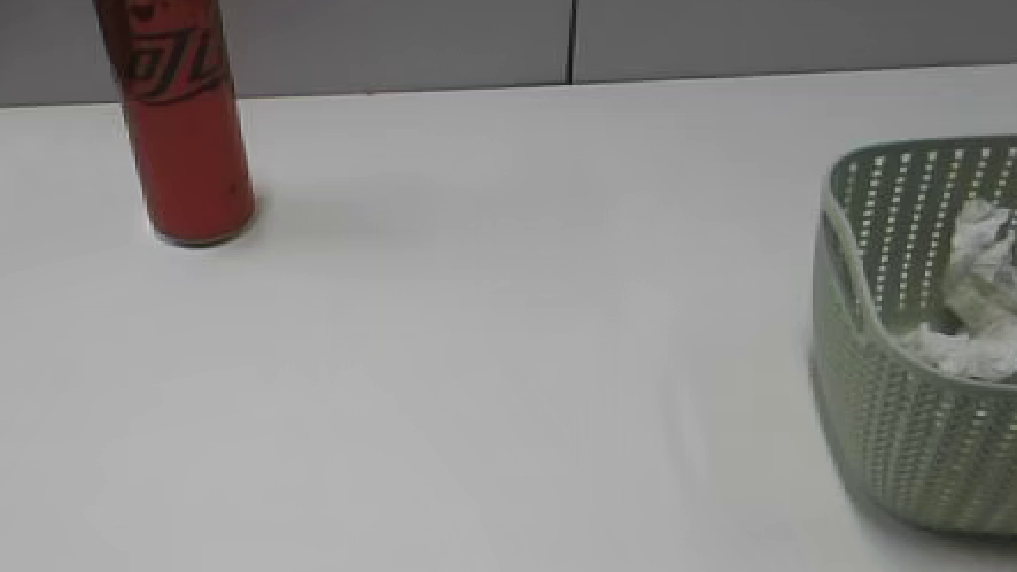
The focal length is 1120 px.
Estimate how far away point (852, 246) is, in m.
0.41
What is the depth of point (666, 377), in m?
0.52
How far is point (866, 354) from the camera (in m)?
0.40
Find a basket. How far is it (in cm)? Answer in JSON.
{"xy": [974, 460], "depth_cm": 38.9}
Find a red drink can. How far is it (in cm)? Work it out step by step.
Location: (175, 86)
Edges: (120, 98), (232, 76)
Size in pixels = √((232 − 120)² + (98 − 76)²) = 114 px
Real size ≈ 5.3 cm
Depth = focal length × real size ÷ size in pixels = 1120 × 5.3 ÷ 114 = 52.1 cm
